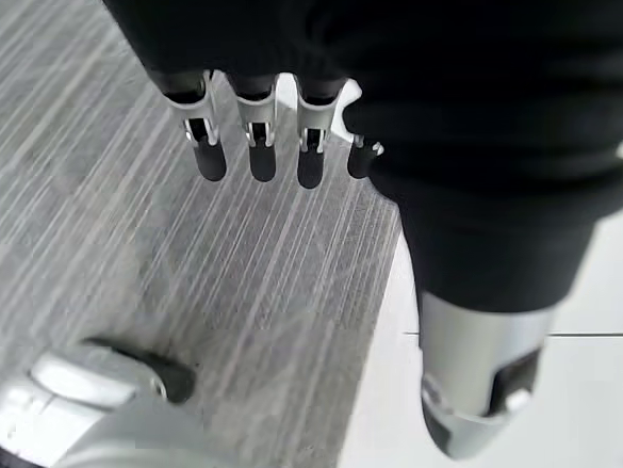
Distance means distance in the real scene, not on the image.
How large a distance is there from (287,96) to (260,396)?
64.5cm

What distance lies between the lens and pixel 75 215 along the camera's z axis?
56.3 centimetres

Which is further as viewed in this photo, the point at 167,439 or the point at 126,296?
the point at 126,296

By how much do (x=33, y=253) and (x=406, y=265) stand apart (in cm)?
69.0

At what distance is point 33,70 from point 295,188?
0.53 metres

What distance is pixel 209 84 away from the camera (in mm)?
135

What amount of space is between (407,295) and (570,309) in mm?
321

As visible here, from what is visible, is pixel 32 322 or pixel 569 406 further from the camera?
pixel 32 322

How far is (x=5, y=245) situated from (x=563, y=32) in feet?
2.29

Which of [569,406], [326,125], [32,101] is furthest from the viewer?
[32,101]

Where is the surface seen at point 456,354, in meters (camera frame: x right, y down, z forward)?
(0.028, 0.023, 0.062)

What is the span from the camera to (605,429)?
0.29 m

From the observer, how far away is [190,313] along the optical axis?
58.7cm

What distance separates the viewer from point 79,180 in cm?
58.0

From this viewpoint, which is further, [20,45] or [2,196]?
[20,45]

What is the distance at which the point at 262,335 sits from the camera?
62.4 cm

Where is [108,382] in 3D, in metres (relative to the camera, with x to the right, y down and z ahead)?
(-0.158, 0.114, 0.249)

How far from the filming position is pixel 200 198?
2.150 ft

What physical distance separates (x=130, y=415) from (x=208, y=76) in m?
0.21

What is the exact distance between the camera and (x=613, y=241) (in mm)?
364

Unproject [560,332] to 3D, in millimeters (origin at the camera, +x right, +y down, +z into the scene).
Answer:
(285, 112, 373)

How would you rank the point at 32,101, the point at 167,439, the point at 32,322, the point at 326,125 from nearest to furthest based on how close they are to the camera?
1. the point at 326,125
2. the point at 167,439
3. the point at 32,322
4. the point at 32,101

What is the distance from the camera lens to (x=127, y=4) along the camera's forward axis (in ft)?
0.22
